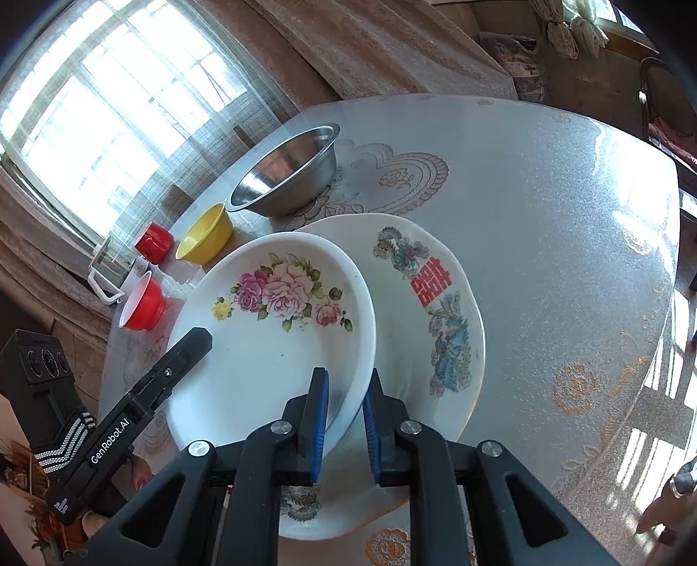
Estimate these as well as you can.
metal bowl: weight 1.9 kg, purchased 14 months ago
Q: in the picture how much farther away the spot at pixel (277, 125) is than the spot at pixel (513, 224)
(Unit: mm)
A: Roughly 755 mm farther from the camera.
Q: Is the spot at pixel (181, 122) at a shallower depth than the double-happiness plate seen at (431, 305)?
A: no
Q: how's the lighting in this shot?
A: it's lit by bright daylight, with the window on the left washed out and strong glare on the right side of the table.
Q: Given 300 mm, is the desk seen at (566, 227) nearer the camera than that?
A: yes
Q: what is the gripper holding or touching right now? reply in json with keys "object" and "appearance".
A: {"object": "dish", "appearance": "white with pink roses and green leaves"}
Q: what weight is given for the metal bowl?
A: 1.9 kg
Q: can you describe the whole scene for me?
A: a gripper reaches over a shiny, pale table with ornate patterns on it, where there are two large white decorated dishes, a metal bowl and some smaller red and yellow containers. behind the table there's a bright window with sheer and brownish curtains. part of a person's hand shows at the lower right edge.
